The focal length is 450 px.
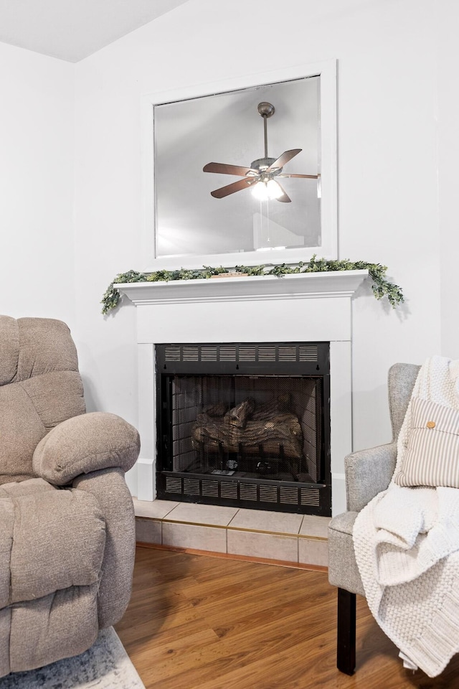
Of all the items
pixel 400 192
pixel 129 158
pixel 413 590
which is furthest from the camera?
pixel 129 158

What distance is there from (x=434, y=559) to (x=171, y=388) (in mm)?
1661

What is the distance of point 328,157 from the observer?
221 cm

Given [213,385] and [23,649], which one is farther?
[213,385]

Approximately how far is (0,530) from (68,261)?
6.24 feet

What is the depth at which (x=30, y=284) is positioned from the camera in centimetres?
259

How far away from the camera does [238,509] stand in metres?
2.29

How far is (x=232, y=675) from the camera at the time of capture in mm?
1284

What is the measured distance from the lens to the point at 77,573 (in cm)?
116

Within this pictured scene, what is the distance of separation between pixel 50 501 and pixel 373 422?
4.92ft

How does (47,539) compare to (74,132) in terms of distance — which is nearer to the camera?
(47,539)

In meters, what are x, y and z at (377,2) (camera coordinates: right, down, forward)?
(0.70, -1.61, 2.12)

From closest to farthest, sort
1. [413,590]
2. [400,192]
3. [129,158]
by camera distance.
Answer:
[413,590], [400,192], [129,158]

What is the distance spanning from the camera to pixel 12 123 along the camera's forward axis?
8.35 ft

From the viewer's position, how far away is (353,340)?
219cm

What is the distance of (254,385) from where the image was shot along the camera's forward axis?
7.77 feet

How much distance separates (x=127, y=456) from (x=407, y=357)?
138 centimetres

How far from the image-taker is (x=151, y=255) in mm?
2516

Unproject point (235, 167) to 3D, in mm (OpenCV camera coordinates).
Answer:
(31, -902, 2293)

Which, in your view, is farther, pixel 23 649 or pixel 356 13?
pixel 356 13

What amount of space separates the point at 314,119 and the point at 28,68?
169 centimetres

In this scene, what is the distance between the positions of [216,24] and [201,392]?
1.99 metres

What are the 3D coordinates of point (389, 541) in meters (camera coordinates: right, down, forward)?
(0.40, 0.50, 1.14)
